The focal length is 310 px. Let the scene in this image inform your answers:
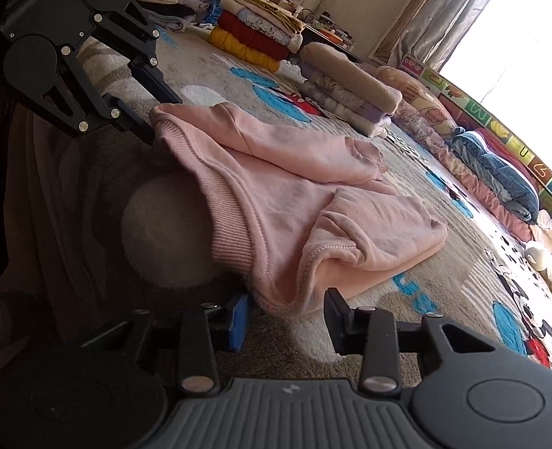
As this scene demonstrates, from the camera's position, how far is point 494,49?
133.6 centimetres

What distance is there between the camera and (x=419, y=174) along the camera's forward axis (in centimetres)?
65.2

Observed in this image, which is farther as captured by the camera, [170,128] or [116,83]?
[116,83]

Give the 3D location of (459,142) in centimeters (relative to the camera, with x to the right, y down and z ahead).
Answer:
(83.7, -37.5, 121.0)

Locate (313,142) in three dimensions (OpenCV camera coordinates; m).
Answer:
(0.036, -0.078, 0.288)

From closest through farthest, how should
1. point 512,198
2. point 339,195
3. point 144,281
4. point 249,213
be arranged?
point 249,213, point 144,281, point 339,195, point 512,198

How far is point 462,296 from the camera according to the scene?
0.939ft

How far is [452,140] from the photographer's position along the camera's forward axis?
4.048 feet

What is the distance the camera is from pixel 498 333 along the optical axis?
0.273 m

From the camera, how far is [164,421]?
0.045 meters

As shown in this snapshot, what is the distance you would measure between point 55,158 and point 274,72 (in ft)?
1.776

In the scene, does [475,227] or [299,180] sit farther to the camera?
[475,227]

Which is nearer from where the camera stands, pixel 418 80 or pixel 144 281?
pixel 144 281

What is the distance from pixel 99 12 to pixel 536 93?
2.082 metres

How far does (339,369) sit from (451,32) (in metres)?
2.079

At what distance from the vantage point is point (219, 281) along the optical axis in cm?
17.3

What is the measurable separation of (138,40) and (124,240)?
0.507 ft

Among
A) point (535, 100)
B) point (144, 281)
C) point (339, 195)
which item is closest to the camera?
point (144, 281)

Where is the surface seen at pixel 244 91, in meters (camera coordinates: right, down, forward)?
(-0.047, -0.196, 0.429)

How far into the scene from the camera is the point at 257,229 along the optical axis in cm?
15.9

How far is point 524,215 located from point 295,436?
1.467 metres

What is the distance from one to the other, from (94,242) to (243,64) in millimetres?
530

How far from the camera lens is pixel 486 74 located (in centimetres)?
141.4
